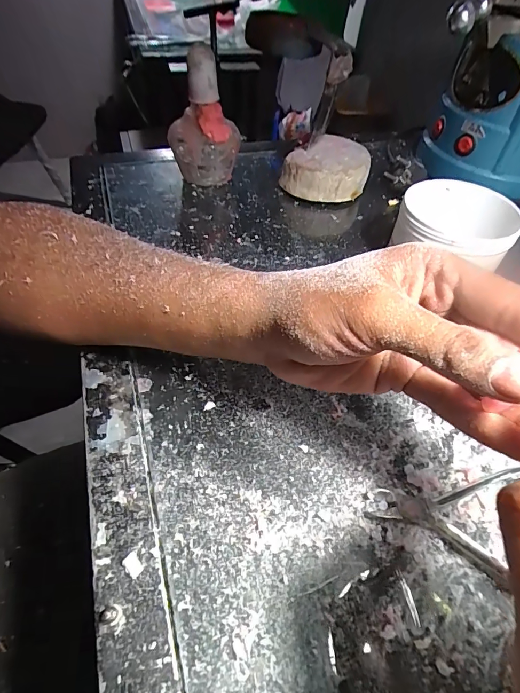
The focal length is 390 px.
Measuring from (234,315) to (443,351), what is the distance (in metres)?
0.099

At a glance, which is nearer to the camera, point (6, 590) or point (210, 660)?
point (210, 660)

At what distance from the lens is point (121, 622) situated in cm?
17.7

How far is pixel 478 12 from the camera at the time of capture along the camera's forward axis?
0.320 m

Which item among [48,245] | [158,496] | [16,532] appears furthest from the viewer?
[16,532]

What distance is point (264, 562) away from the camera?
7.64 inches

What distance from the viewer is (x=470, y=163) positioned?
1.365 ft

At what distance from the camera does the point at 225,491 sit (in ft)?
0.704

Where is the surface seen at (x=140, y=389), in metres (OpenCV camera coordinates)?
(-0.080, 0.029, 0.259)

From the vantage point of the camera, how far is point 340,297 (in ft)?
0.540

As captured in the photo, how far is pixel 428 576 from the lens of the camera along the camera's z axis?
19.5 centimetres

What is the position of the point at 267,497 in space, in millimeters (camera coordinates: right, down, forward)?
(4, 83, 214)

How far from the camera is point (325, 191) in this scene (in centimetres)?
39.6

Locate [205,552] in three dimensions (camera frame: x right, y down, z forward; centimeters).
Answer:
(-2.8, 10.4, 19.5)

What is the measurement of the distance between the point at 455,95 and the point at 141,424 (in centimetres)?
44.8

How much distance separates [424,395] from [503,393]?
4.6 centimetres

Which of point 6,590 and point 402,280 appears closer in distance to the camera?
point 402,280

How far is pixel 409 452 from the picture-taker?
0.775 ft

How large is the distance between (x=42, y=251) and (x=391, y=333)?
0.684ft

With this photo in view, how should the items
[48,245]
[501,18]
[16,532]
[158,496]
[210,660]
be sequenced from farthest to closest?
[16,532], [501,18], [48,245], [158,496], [210,660]

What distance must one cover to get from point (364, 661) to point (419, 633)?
0.029 meters

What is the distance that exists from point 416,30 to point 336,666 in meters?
1.090
